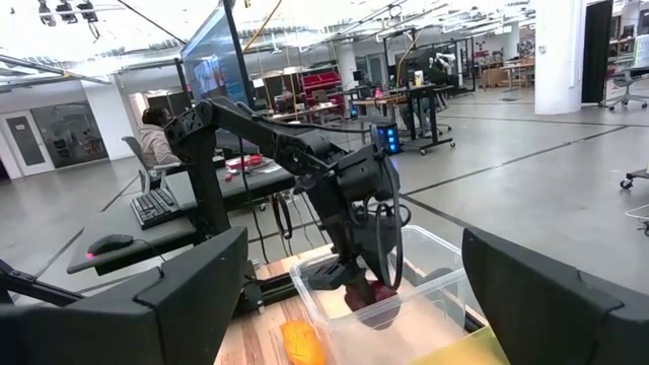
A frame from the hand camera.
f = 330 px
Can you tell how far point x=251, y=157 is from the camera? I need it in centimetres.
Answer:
150.8
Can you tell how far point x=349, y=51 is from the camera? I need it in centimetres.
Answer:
568.5
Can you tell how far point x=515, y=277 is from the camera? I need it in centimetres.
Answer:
8.0
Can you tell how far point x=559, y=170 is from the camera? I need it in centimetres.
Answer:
334.2
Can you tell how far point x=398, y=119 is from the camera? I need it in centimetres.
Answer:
523.1
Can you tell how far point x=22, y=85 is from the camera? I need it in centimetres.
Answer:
488.7
